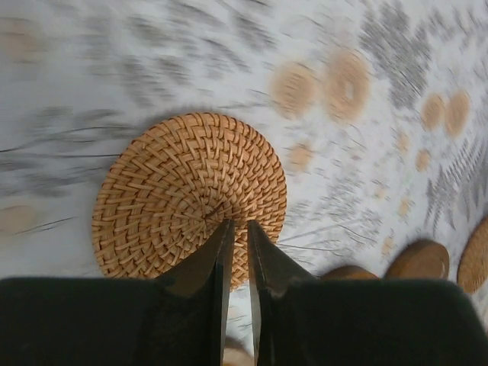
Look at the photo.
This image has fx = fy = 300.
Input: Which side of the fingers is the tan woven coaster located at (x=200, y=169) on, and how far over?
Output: left by 1.6cm
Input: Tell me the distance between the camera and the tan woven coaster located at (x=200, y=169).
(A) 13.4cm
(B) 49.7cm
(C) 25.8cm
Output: A
